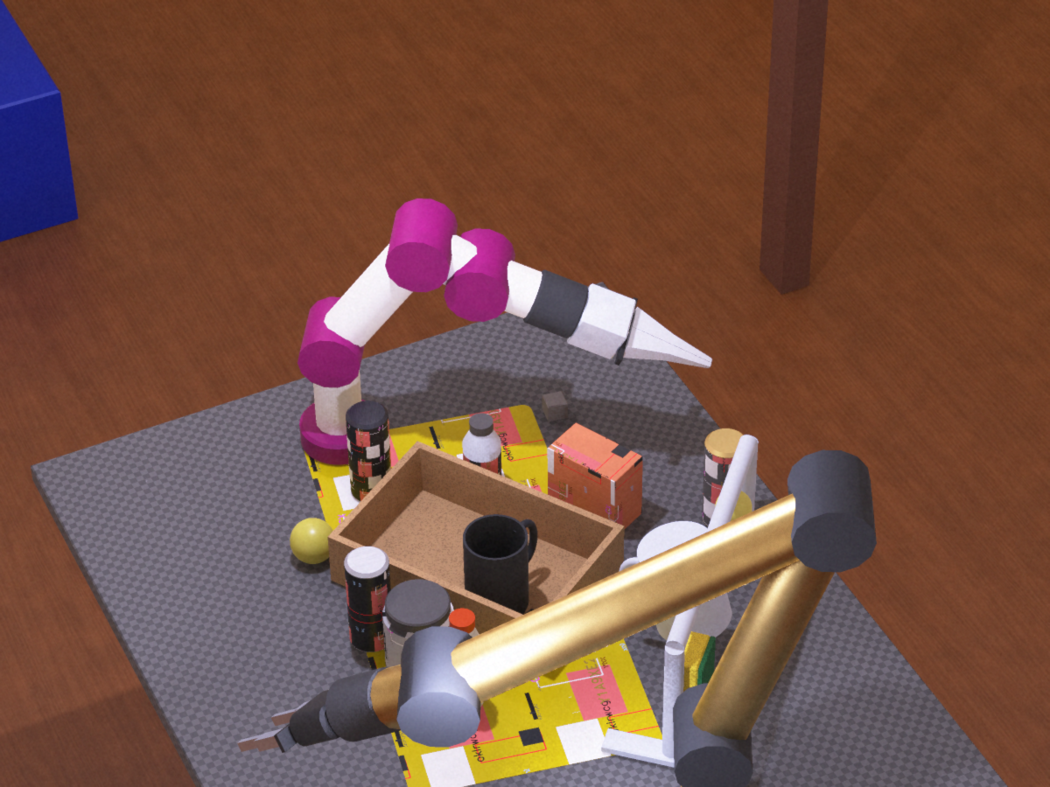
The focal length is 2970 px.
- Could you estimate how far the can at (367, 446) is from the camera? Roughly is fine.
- 3.7 metres
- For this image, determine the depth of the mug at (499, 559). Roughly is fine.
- 3.5 metres
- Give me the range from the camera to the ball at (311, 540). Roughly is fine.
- 3.6 metres
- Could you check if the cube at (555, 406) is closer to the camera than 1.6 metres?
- No
